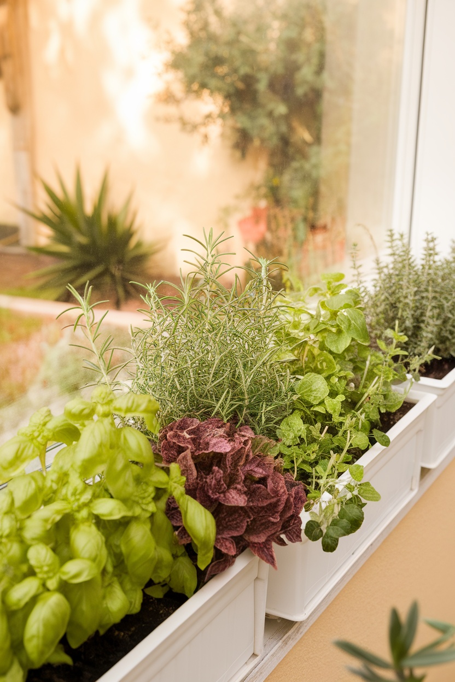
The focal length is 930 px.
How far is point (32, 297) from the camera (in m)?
1.161
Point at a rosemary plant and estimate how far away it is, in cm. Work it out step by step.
Position in the image: (215, 345)
Opposite edges: (196, 241), (231, 418)
Span in pixels = sqrt((231 - 196)**2 + (418 - 241)**2) = 180 px
True span ~ 20.7 cm
Distance = focal length * true span / span in pixels = 930 * 20.7 / 180 = 107.0 cm
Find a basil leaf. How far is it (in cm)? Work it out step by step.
Position in the image: (46, 627)
Opposite edges: (33, 665), (58, 592)
Span in pixels = sqrt((58 - 33)**2 + (665 - 592)**2) = 77 px
True span ~ 6.5 cm
Distance = focal length * true span / span in pixels = 930 * 6.5 / 77 = 78.5 cm
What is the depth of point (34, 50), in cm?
110.3
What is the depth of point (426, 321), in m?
1.523
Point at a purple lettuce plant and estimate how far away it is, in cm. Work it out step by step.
Position in the image: (234, 488)
Opposite edges: (179, 420), (275, 567)
Span in pixels = sqrt((275 - 179)**2 + (567 - 420)**2) = 176 px
True span ~ 17.7 cm
Distance = focal length * true span / span in pixels = 930 * 17.7 / 176 = 93.5 cm
